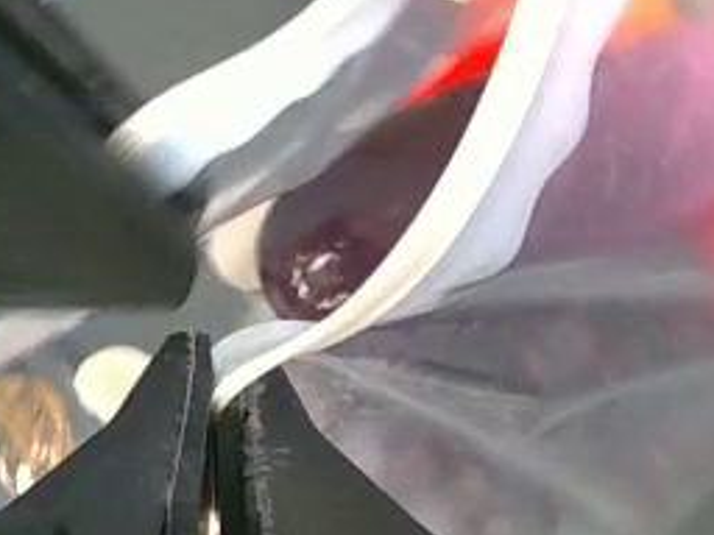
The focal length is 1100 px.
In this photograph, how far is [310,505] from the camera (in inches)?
3.41

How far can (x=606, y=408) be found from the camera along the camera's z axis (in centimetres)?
34.8

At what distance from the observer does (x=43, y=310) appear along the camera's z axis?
14.4cm

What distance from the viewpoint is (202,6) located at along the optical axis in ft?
1.389

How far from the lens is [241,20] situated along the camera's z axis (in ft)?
1.367

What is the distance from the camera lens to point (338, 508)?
3.39 inches

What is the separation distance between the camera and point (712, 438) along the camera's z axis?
347 millimetres
